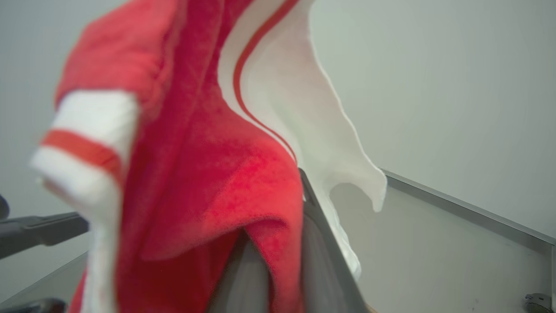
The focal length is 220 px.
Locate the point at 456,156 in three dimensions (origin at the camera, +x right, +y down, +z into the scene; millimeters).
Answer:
(476, -1, 562)

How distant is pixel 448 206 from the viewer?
63.5 cm

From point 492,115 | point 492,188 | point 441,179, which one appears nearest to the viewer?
point 492,115

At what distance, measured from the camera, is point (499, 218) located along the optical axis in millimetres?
554

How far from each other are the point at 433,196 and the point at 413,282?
0.267 m

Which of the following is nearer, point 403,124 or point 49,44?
point 49,44

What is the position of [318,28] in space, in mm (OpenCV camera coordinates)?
(127, -396, 660)

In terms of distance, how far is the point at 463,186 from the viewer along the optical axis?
585mm

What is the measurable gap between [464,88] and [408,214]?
0.413m

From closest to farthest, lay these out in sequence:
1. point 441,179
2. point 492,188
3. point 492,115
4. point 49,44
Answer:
point 49,44, point 492,115, point 492,188, point 441,179

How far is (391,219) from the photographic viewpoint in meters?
0.696

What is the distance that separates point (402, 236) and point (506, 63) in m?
0.498

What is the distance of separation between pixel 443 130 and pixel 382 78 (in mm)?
212

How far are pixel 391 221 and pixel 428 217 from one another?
0.411ft

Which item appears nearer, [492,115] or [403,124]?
[492,115]

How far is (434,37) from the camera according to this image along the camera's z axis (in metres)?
0.482

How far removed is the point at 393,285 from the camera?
537 millimetres

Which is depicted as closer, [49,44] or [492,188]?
[49,44]

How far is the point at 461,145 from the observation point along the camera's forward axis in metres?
0.543

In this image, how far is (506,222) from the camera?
545 mm

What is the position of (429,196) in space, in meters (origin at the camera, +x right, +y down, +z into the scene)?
(0.472, 0.126, 0.662)

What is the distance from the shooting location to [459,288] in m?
0.513

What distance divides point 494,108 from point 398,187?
0.345m
